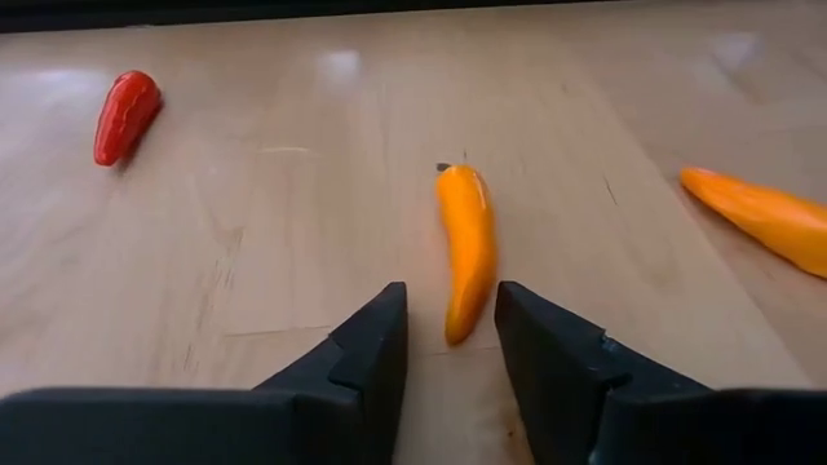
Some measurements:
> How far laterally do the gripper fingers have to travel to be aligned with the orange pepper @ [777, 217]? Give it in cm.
right: 9.4 cm
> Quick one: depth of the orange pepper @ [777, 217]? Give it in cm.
12.0 cm
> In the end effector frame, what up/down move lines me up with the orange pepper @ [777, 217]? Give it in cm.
up: 2.0 cm
